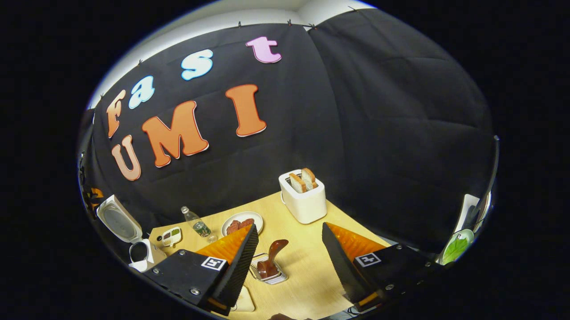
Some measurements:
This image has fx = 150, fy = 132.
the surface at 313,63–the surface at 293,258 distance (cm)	109.7
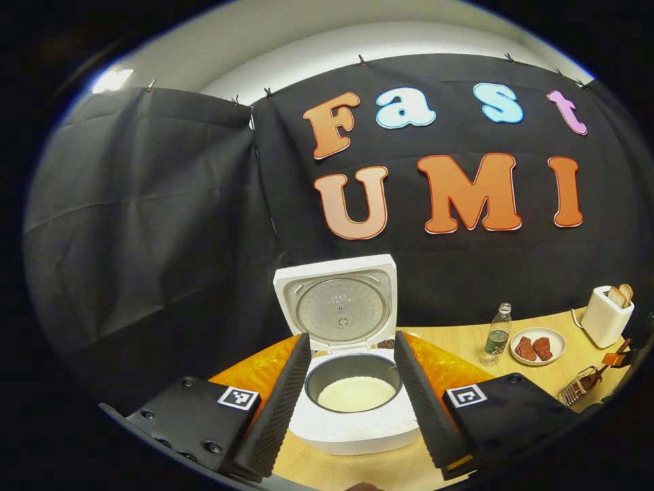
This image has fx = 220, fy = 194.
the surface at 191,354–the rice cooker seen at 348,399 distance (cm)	56.9
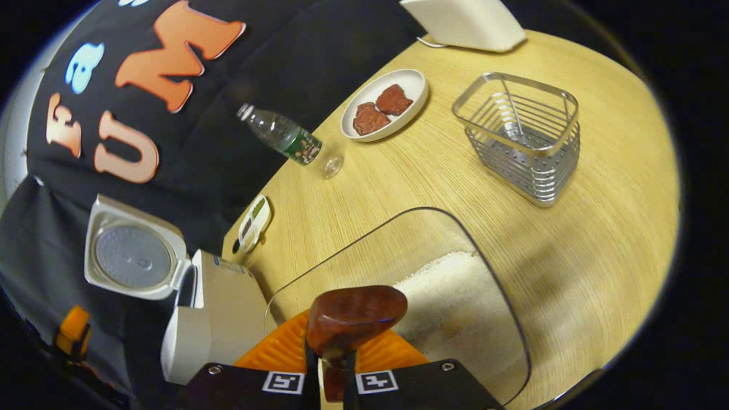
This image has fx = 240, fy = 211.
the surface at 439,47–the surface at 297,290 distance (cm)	62.5
